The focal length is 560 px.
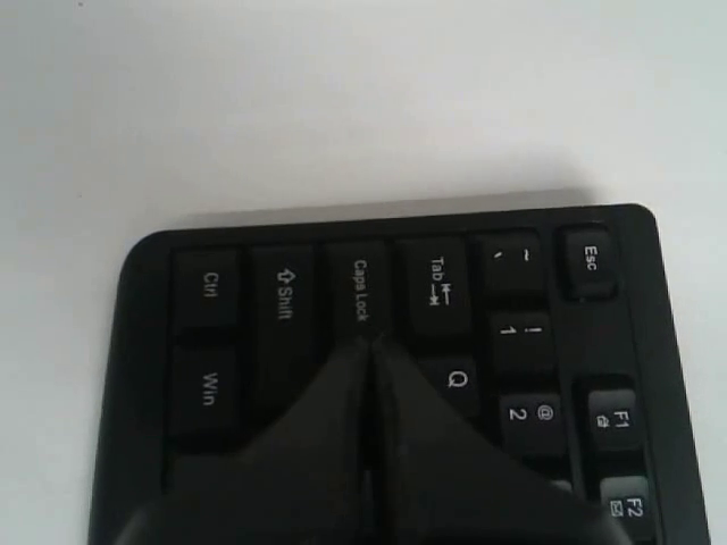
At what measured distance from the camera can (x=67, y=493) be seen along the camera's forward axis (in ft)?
0.470

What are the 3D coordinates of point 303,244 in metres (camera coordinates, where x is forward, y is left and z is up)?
(0.142, 0.015, 0.001)

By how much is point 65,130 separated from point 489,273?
12.8 cm

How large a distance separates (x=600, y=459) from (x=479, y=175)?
0.263ft

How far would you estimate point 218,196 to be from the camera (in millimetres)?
161

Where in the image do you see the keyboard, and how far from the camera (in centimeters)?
(207,392), 13.3 centimeters

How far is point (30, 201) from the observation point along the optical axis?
160mm

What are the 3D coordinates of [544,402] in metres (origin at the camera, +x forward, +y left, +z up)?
(0.131, -0.042, -0.036)

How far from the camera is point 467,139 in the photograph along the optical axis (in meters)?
0.166

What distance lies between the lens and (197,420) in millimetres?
132

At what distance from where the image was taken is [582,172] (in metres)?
0.164

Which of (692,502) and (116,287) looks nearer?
(692,502)

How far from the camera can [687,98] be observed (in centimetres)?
16.8

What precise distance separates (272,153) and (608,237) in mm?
94

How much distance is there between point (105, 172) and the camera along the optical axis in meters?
0.162

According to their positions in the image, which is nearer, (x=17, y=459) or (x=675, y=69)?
(x=17, y=459)

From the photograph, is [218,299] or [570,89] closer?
[218,299]

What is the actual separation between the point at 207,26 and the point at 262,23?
17 millimetres
